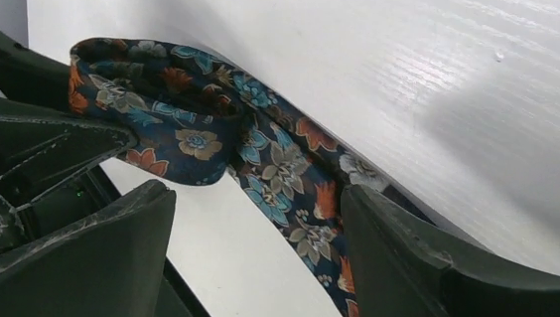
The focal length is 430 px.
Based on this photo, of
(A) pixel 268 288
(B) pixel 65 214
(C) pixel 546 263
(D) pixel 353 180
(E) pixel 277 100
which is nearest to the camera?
(C) pixel 546 263

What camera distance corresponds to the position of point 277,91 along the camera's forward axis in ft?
0.762

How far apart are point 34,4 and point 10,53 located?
33.2 centimetres

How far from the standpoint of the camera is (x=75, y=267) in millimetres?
73

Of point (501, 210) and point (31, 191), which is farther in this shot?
point (31, 191)

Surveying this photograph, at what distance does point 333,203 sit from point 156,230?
105 millimetres

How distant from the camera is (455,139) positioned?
17.1 cm

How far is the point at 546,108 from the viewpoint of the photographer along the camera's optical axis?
145 mm

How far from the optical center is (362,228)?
0.122 m

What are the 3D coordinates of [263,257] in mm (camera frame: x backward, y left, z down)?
(-281, 11, 64)

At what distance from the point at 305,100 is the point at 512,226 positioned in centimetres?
10.9

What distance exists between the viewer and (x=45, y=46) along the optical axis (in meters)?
0.514

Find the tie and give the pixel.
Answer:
(263, 156)

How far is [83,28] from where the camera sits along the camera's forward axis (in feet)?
1.356

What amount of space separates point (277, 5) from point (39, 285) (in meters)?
0.190

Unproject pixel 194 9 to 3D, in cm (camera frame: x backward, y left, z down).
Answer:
(-27.3, 5.6, -9.8)

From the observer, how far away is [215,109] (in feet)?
0.825

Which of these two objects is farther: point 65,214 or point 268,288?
point 65,214
